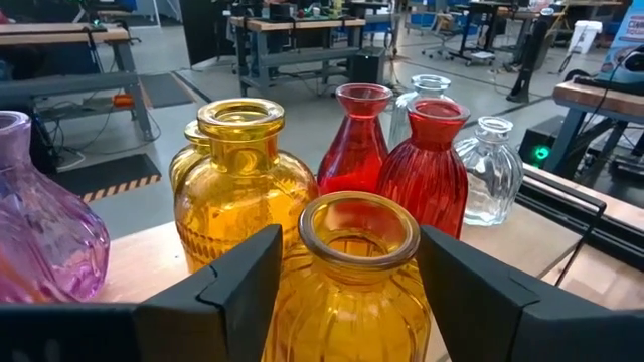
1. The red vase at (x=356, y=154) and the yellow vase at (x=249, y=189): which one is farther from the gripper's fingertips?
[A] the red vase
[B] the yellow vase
[A]
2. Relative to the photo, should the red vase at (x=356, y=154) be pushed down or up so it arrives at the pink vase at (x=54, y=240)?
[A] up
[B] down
[B]
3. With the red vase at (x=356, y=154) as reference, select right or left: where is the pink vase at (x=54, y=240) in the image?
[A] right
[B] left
[B]
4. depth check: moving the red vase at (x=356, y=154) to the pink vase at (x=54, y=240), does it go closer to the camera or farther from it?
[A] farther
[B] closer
[B]
